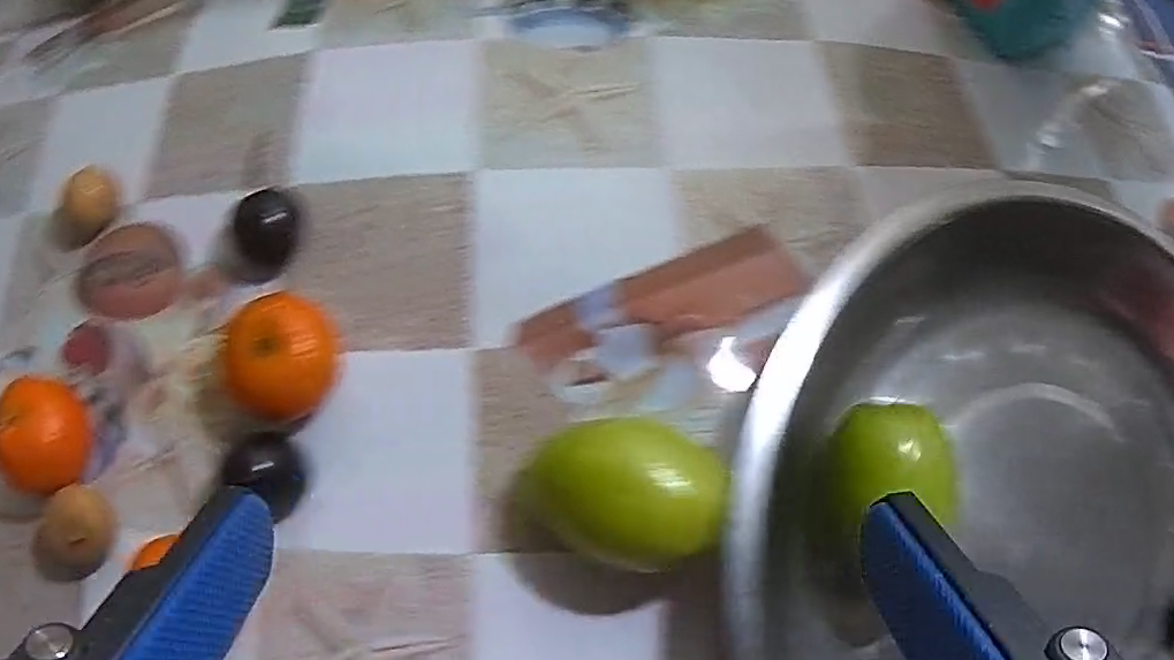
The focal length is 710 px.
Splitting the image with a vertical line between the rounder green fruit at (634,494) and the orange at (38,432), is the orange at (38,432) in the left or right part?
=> left
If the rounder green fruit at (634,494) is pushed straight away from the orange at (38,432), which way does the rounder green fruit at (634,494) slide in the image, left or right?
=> right
